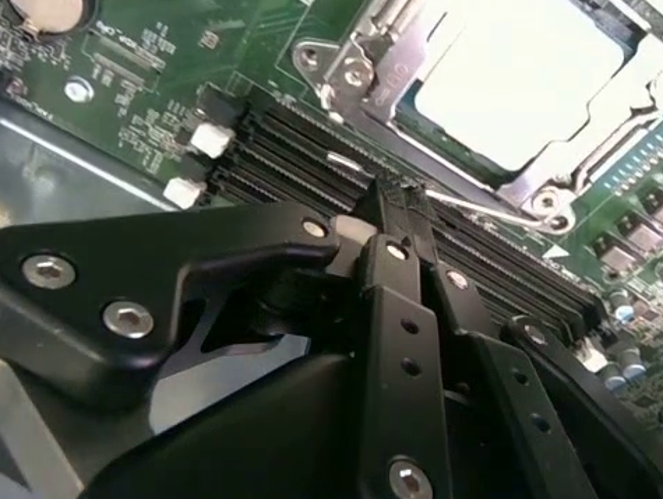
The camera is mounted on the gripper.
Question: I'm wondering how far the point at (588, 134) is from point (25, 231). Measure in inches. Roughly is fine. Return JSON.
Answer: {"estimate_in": 5}

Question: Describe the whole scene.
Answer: A black robotic gripper with silver screws reaches over a green circuit board. Its fingertips are at a row of long black memory slots, some with white clips at their ends. Above the slots is a processor socket with a bright, shiny square surface in a metal frame.

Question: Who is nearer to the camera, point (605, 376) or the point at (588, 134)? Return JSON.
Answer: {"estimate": "point at (588, 134)"}

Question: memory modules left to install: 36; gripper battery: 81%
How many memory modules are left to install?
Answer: 36 modules

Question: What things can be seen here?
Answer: Black gripper, green circuit board, memory slots, processor socket, screws

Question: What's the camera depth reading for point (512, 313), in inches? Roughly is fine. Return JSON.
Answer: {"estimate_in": 8}

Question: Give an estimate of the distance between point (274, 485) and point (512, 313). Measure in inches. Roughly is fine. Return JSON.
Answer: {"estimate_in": 6}

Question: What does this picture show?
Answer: It shows a black gripper working at the memory slots of a green computer motherboard.

